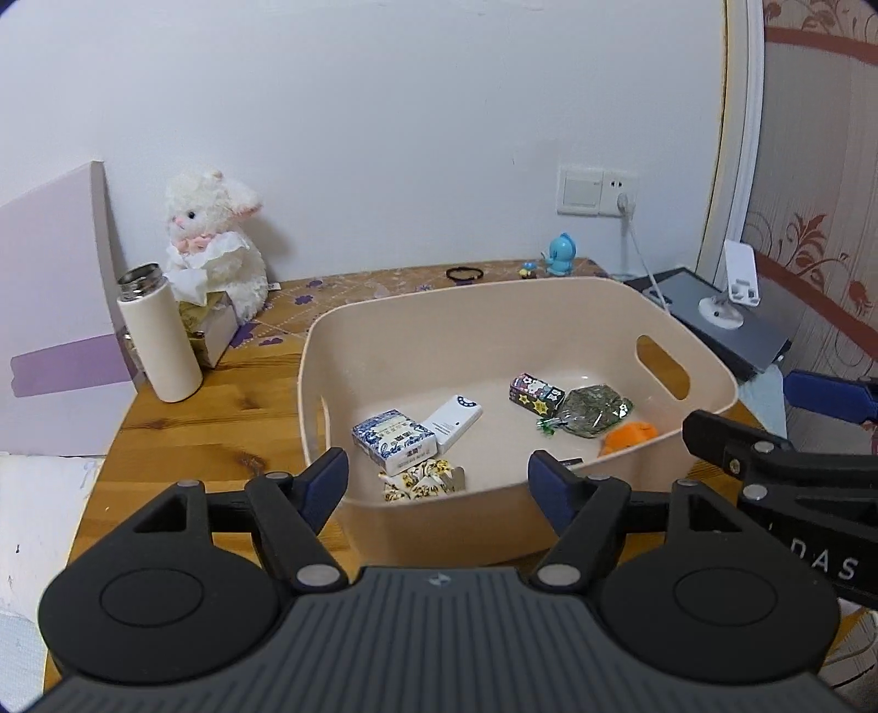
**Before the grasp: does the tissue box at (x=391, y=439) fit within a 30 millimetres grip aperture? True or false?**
False.

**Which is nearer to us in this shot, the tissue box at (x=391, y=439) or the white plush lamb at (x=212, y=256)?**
The tissue box.

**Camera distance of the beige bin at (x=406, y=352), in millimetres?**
375 millimetres.

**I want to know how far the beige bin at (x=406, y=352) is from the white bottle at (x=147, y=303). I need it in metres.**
0.276 metres.

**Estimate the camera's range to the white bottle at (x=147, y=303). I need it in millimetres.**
340 millimetres.

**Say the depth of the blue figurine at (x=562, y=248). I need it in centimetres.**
64.0 centimetres.

